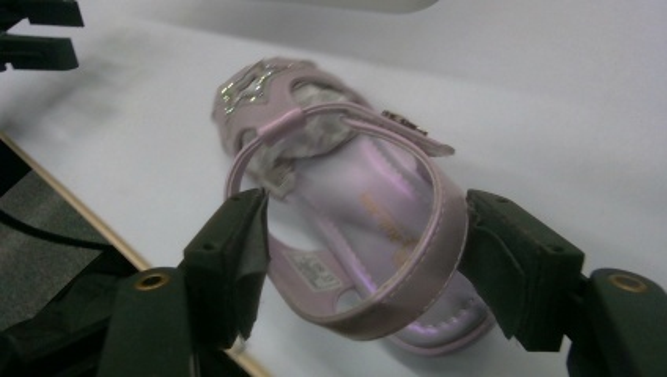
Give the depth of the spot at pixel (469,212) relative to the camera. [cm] 9.4 centimetres from the camera.
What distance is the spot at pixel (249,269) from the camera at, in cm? 8.1 centimetres.
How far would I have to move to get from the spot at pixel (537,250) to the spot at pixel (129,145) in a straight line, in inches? It comes to 10.6 inches.
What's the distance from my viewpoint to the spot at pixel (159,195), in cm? It's about 21.6 centimetres away.
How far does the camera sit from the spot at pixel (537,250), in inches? Approximately 2.7 inches.
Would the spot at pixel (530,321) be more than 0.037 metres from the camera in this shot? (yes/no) Yes.
